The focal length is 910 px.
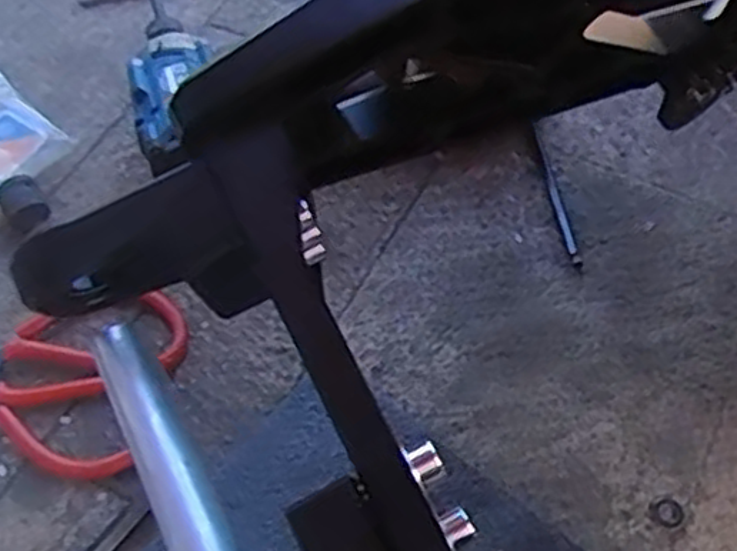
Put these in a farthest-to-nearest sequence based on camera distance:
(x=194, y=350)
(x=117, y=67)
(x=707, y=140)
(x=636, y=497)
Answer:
(x=117, y=67) → (x=707, y=140) → (x=194, y=350) → (x=636, y=497)

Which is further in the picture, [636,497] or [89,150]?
[89,150]

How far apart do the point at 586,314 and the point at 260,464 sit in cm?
19.2

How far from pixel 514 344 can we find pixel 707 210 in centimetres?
14.6

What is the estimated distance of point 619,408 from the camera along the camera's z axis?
1.533 feet

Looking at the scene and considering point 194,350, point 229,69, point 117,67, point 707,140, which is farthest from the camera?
point 117,67

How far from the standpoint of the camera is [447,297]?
0.51 meters

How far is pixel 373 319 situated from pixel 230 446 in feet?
0.34

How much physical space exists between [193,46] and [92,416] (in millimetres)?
220

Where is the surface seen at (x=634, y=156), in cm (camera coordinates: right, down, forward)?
(16.2, -7.3, 55.3)

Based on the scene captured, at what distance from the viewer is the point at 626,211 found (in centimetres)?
53.1

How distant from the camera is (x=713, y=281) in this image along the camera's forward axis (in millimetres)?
504

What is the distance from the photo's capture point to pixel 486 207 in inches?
21.21

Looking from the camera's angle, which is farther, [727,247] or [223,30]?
[223,30]

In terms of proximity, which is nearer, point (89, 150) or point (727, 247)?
point (727, 247)

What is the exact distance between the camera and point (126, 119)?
1.928 ft

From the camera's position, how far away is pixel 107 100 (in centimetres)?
59.8

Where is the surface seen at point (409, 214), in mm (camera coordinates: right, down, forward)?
(24, -36, 536)

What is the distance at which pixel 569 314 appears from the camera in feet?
1.64

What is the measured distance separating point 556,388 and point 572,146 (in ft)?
0.53

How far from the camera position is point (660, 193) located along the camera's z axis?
0.54 m

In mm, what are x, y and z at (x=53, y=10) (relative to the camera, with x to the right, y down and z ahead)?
(-222, -187, 640)

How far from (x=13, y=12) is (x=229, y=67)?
1.409 ft
